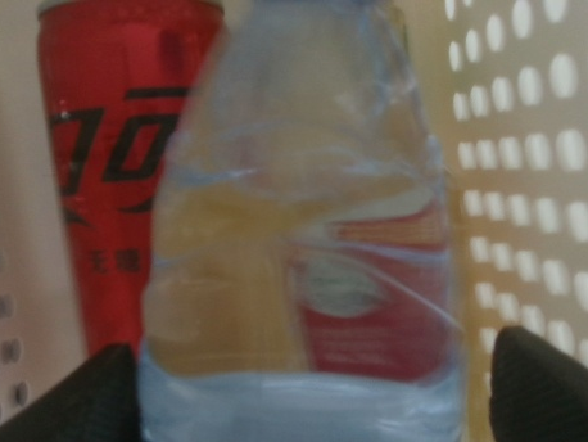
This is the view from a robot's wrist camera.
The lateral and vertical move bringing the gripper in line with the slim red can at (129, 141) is 1.9in to the left and 1.6in up.
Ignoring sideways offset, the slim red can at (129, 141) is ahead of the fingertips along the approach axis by 1.9in.
